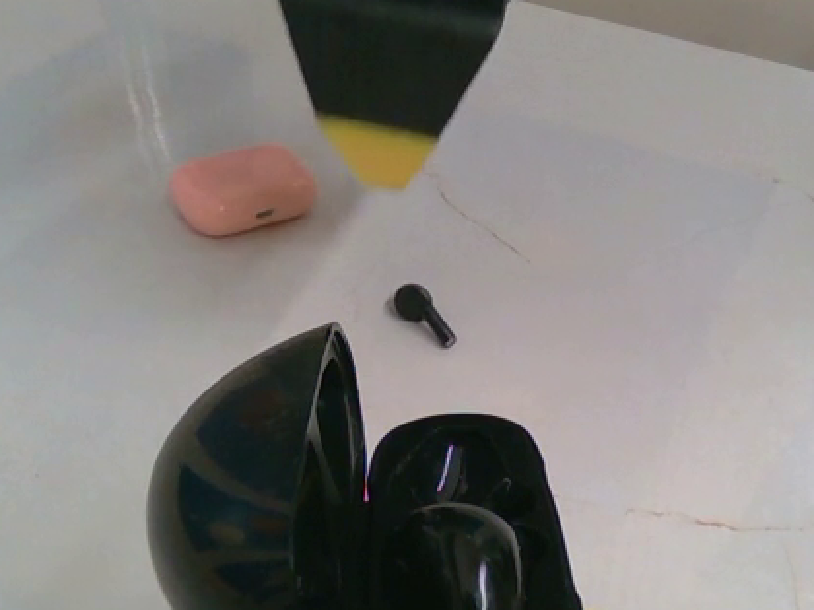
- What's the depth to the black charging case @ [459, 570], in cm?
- 6.3 centimeters
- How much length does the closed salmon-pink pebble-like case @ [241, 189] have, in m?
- 0.061 meters
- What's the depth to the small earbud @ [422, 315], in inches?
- 11.9 inches
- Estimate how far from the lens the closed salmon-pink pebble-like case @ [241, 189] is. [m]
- 0.327 meters
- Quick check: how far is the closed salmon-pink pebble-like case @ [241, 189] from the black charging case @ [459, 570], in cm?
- 29.8 centimeters
